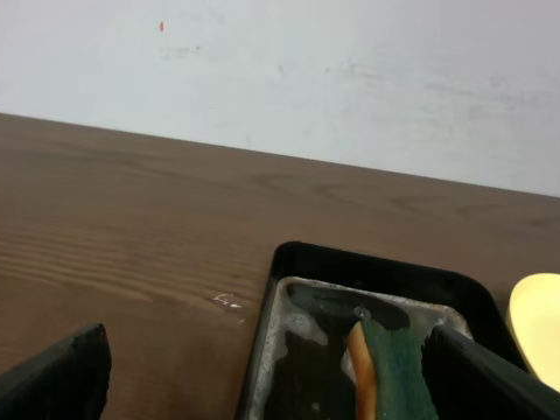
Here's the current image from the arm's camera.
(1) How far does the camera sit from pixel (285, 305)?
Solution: 32.2 cm, roughly.
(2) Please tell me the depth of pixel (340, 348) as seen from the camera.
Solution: I'd estimate 29.3 cm.
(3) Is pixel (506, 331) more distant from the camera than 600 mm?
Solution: Nope.
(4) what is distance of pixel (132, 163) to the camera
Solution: It's about 51.3 cm away.
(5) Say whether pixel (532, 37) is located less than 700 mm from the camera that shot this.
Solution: Yep.
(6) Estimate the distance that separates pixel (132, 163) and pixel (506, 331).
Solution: It's about 46.2 cm.
